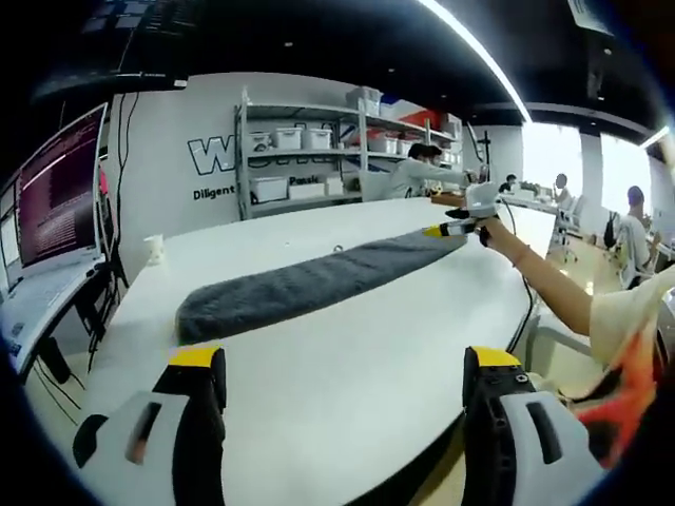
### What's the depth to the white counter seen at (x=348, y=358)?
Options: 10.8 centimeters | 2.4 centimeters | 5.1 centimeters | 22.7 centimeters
22.7 centimeters

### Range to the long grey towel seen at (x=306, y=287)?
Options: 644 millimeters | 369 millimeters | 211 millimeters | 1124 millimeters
369 millimeters

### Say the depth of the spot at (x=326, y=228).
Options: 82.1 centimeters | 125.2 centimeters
82.1 centimeters

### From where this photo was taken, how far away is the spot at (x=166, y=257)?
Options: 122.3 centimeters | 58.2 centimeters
58.2 centimeters

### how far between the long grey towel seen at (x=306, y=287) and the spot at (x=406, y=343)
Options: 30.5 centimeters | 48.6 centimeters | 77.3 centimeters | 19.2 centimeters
19.2 centimeters

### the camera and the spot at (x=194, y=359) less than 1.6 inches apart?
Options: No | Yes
No

